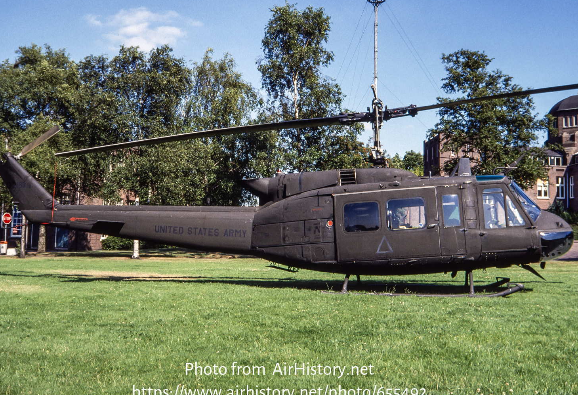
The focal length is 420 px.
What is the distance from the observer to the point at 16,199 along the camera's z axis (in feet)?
45.7

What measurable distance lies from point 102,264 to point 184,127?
43.2 ft

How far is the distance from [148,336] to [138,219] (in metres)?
7.09

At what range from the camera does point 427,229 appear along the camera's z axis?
1034cm

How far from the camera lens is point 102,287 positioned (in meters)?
12.0

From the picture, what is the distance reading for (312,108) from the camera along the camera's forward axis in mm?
32007

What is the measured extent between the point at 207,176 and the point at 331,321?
25.3 meters

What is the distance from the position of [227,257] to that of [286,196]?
2409 cm

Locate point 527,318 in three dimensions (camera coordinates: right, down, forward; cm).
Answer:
(430, 218, 763)

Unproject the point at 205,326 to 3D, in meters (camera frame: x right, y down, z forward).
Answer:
(-1.42, 2.20, 7.06)

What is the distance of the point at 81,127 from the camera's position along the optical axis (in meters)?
30.9

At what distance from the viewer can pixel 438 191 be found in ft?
34.4

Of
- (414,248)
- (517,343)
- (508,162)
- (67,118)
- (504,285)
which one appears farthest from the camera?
(67,118)

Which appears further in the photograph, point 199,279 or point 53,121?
point 53,121

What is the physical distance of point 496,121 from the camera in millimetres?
31618

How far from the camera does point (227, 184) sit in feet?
105

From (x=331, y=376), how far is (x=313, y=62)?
31.0 m

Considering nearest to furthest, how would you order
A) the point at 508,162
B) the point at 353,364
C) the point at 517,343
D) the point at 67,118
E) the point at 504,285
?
the point at 353,364
the point at 517,343
the point at 504,285
the point at 508,162
the point at 67,118

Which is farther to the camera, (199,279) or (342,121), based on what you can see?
(199,279)

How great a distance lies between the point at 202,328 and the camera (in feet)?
22.8

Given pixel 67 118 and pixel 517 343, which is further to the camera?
pixel 67 118

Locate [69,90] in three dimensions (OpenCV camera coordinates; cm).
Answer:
(-1841, -897, 3444)

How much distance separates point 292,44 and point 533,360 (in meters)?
30.8
